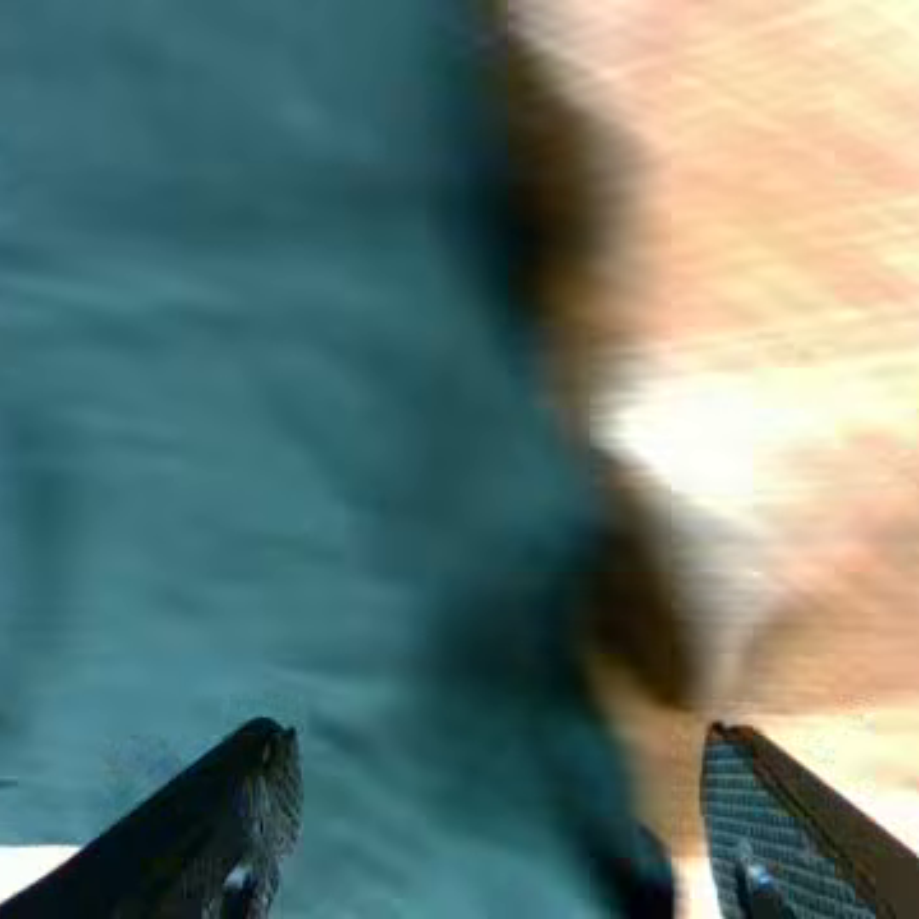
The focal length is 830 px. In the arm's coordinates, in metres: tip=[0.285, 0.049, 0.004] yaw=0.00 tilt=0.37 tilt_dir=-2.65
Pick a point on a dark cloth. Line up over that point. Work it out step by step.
Dark cloth: at (141, 486)
Spot straight below the gripper: (552, 627)
Error right in the picture ≈ -0.074 m
Error up in the picture ≈ -0.001 m
Picture right, in the arm's axes = (cos(yaw), sin(yaw)) = (cos(0.00), sin(0.00)) = (1.000, 0.000)
Picture up, in the arm's axes = (-sin(yaw), cos(yaw)) = (0.000, 1.000)
Move = error right * picture right + error up * picture up = -0.074 * (1.000, 0.000) + (-0.001) * (0.000, 1.000) = (-0.074, -0.001) m
New position = tip + move = (0.285, 0.049) + (-0.074, -0.001) = (0.211, 0.048) m
Distance to move = sqrt((-0.074)^2 + (-0.001)^2) = 0.074 m
Lined up before moving (within 0.02 m)? 0.074 >= 0.02, so no
